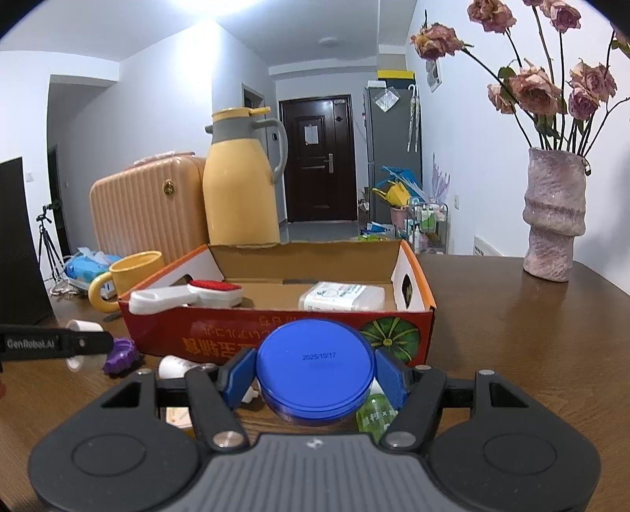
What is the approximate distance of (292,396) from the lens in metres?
0.120

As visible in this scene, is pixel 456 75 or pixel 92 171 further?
pixel 92 171

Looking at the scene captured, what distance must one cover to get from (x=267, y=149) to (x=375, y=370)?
14.654ft

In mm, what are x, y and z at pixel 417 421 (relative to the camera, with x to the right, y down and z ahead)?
(25, 33, 63)

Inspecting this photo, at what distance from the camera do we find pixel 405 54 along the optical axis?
2.613 metres

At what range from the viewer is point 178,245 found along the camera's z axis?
534 millimetres

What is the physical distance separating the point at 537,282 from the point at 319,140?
14.887 ft

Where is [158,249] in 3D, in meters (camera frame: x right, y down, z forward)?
(-0.325, -0.072, 0.543)

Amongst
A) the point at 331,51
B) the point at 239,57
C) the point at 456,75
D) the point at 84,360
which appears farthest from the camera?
the point at 331,51

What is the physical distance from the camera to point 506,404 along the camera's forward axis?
7.1 cm

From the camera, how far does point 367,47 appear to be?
3050 mm

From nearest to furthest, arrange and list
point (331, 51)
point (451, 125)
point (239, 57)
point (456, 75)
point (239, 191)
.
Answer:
point (239, 191)
point (456, 75)
point (451, 125)
point (239, 57)
point (331, 51)

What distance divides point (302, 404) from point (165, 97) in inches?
133.37

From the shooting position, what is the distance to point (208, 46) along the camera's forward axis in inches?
81.53

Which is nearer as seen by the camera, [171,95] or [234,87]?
[171,95]

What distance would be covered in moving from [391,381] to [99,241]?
0.718 m

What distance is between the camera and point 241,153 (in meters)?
0.476

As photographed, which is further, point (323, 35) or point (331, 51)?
point (331, 51)

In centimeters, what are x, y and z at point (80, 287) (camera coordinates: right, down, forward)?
(-48.7, 0.6, 46.5)

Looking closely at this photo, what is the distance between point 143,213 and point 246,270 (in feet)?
0.873

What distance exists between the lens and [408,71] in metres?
2.418

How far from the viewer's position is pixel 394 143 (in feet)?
8.728

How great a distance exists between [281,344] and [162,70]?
11.545 ft
